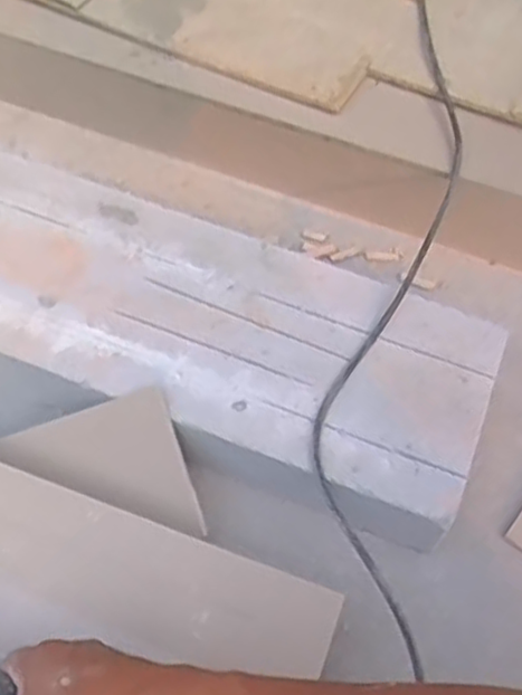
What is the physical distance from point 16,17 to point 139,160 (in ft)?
0.624

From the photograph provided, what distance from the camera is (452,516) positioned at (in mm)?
550

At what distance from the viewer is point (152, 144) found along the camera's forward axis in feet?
2.737

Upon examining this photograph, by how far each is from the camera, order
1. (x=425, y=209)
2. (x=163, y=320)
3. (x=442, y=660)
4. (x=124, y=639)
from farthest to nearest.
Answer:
(x=425, y=209) → (x=163, y=320) → (x=442, y=660) → (x=124, y=639)

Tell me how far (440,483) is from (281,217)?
1.158 feet

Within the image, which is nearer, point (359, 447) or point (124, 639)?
point (124, 639)

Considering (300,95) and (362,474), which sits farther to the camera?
(300,95)

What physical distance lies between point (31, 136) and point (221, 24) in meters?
0.245

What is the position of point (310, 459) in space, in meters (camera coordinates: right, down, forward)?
(0.038, 0.085, 0.570)

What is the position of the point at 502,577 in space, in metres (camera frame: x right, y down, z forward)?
(0.192, 0.182, 0.588)

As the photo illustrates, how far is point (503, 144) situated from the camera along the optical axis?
73.4cm

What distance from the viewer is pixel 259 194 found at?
814 mm

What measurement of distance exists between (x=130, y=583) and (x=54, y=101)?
1.823 ft

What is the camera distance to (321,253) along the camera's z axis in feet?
2.498

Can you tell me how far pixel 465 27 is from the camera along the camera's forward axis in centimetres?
78.7

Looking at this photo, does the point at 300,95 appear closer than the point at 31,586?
No

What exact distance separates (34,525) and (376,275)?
16.09 inches

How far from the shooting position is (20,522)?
1.749 ft

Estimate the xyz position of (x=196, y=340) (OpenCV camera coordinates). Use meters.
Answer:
(-0.053, -0.006, 0.627)

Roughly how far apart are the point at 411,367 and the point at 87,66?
460mm

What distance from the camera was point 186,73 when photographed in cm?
76.0

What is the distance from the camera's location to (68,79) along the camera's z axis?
0.802 meters

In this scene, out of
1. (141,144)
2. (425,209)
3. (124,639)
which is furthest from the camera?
(141,144)
